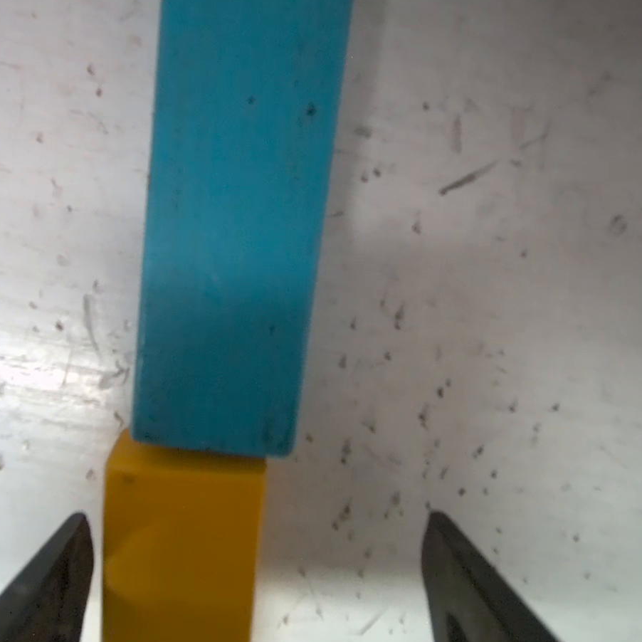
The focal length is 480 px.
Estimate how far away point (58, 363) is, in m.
0.10
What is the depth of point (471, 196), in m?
0.09
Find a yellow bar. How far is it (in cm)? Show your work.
Position in the image: (182, 583)
Edge pixels: (102, 562), (256, 573)
Apparent span = √((256 − 102)² + (573 − 562)²) = 154 px
Actual span ≈ 2.8 cm
Distance = focal length × actual span ÷ apparent span = 480 × 2.8 ÷ 154 = 8.7 cm
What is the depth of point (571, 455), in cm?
10.3
